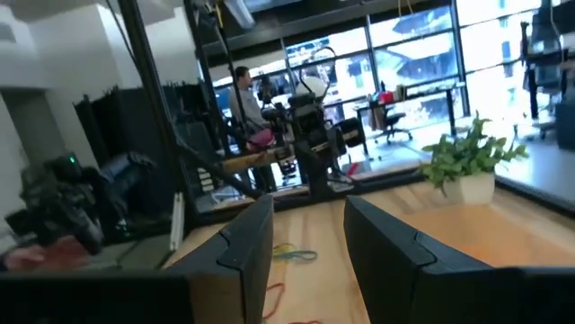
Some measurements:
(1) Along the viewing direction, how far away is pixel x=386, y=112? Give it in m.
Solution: 4.13
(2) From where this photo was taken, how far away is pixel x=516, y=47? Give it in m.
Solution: 3.95
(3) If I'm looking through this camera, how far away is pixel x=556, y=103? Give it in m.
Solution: 2.94
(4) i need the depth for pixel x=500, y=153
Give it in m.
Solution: 0.50
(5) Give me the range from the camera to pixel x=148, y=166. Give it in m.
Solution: 1.08
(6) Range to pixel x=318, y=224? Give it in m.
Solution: 0.65
